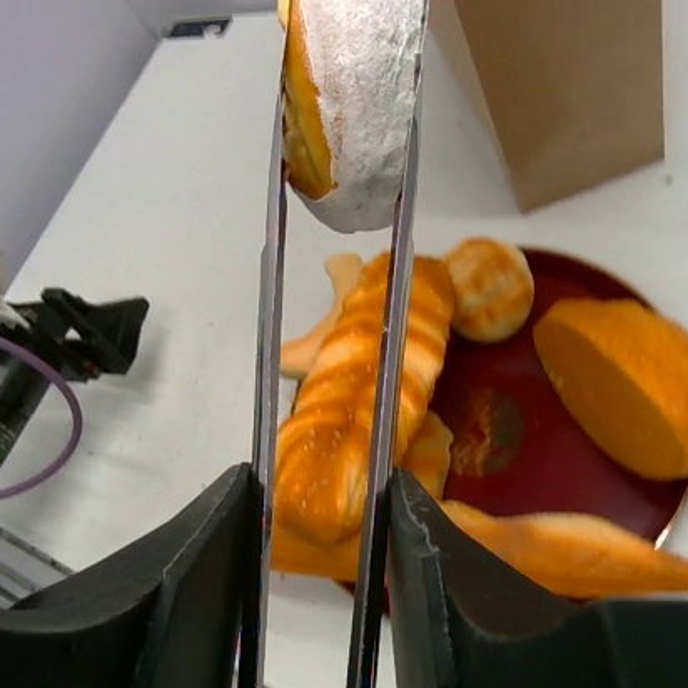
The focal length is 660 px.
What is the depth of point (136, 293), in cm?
72.1
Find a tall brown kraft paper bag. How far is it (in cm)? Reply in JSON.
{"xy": [560, 75], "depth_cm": 43.6}
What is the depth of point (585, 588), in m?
0.366
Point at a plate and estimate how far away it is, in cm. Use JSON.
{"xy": [523, 460], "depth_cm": 47.3}
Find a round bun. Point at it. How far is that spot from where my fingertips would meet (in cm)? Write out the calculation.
Where the fingertips would meet: pixel (320, 483), depth ≈ 14.9 cm
Round bun: pixel (349, 59), depth ≈ 14.2 cm
Ahead = object depth - fingertip depth = 14.2 - 14.9 = -0.7 cm
Right of the fingertips ≈ 0.7 cm
Down from the fingertips ≈ -9.3 cm
Distance = √(ahead² + right² + down²) = √((-0.7)² + 0.7² + (-9.3)²) = 9.4 cm
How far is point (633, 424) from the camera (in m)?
0.390
